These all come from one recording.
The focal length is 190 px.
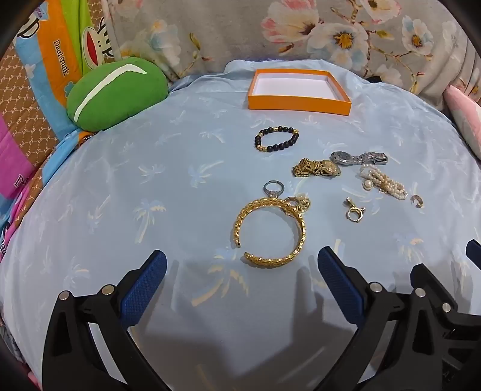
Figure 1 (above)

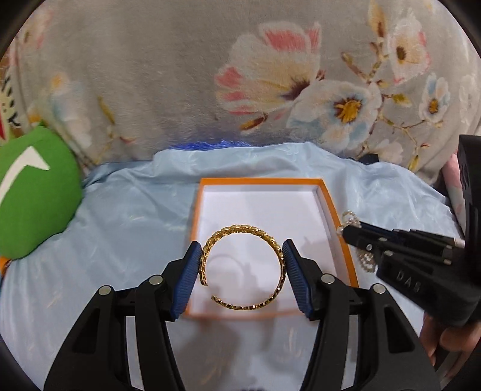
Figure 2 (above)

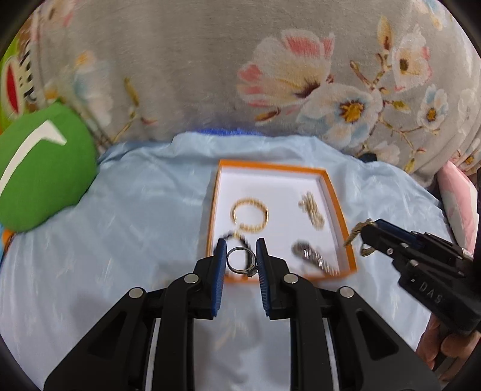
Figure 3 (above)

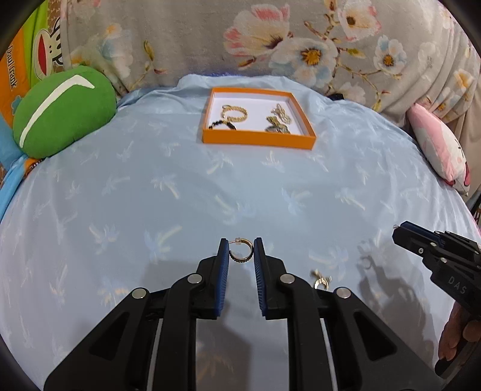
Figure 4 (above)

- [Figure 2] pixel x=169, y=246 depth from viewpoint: 250 mm
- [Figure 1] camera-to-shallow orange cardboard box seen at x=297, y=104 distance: 309 mm
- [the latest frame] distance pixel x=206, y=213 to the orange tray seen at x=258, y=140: 171 mm
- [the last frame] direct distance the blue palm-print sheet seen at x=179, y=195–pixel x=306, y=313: 203 mm
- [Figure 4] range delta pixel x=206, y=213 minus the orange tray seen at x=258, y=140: -104 mm
